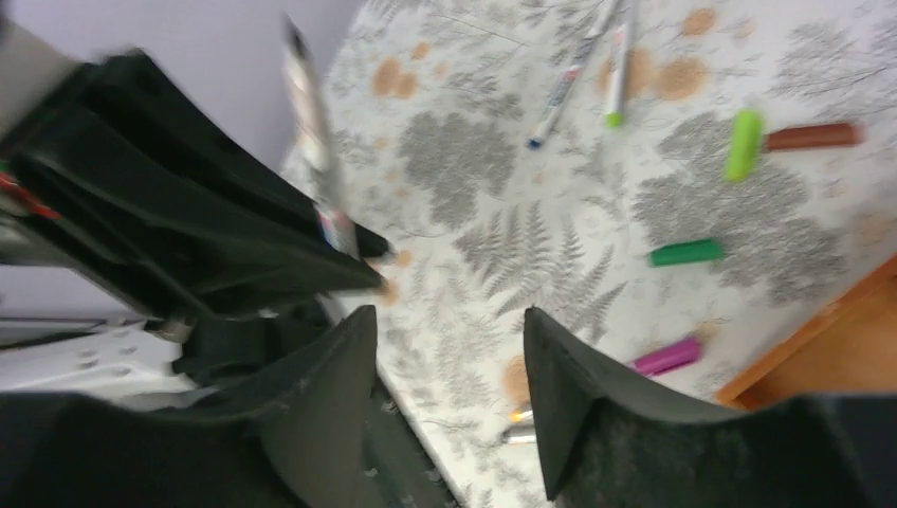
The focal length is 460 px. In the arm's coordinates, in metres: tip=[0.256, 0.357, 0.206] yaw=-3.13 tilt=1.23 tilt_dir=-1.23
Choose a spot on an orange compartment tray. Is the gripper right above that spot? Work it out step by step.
Orange compartment tray: pixel (836, 357)
Where the gripper would land: (660, 338)
Offset right in the picture ≈ 0.086 m
Offset up in the picture ≈ -0.013 m
Picture right, in the arm's axes = (cos(yaw), sin(yaw)) = (cos(-3.13), sin(-3.13)) = (-1.000, -0.012)
Picture up, in the arm's axes = (-sin(yaw), cos(yaw)) = (0.012, -1.000)
Move = offset right × picture right + offset up × picture up = 0.086 × (-1.000, -0.012) + (-0.013) × (0.012, -1.000) = (-0.086, 0.012) m
Target = tip + move = (0.256, 0.357) + (-0.086, 0.012) = (0.170, 0.369) m
Distance to move = √((-0.086)² + 0.012²) = 0.087 m
Lined up (within 0.02 m)? 0.087 ≥ 0.02, so no
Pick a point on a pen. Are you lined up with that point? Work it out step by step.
Pen: pixel (584, 52)
Where the gripper would land: (660, 338)
Offset right in the picture ≈ -0.032 m
Offset up in the picture ≈ 0.218 m
Picture right, in the arm's axes = (cos(yaw), sin(yaw)) = (cos(-3.13), sin(-3.13)) = (-1.000, -0.012)
Picture up, in the arm's axes = (-sin(yaw), cos(yaw)) = (0.012, -1.000)
Move = offset right × picture right + offset up × picture up = -0.032 × (-1.000, -0.012) + 0.218 × (0.012, -1.000) = (0.035, -0.218) m
Target = tip + move = (0.256, 0.357) + (0.035, -0.218) = (0.291, 0.139) m
Distance to move = √(0.035² + (-0.218)²) = 0.221 m
Lined up (within 0.02 m)? 0.221 ≥ 0.02, so no
